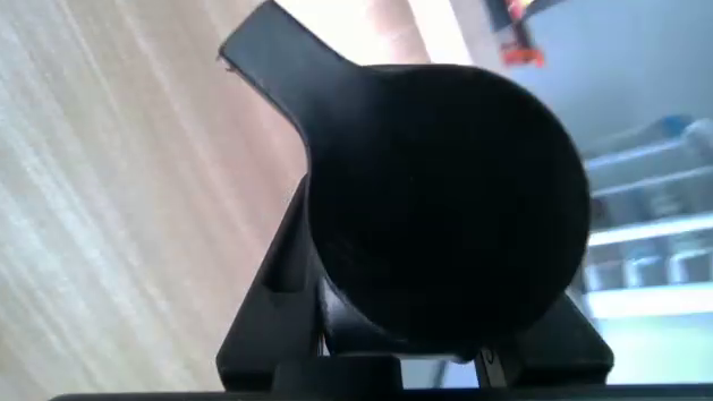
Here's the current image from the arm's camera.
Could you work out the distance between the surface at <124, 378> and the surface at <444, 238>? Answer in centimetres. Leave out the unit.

31.2

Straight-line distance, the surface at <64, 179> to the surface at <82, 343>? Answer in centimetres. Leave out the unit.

12.1

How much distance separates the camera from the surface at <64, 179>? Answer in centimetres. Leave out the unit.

27.3

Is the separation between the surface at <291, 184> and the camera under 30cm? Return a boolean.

False

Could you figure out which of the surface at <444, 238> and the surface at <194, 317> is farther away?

surface at <194, 317>

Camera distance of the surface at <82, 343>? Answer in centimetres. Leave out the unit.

25.9

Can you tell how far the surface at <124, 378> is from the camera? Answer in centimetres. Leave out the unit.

27.5

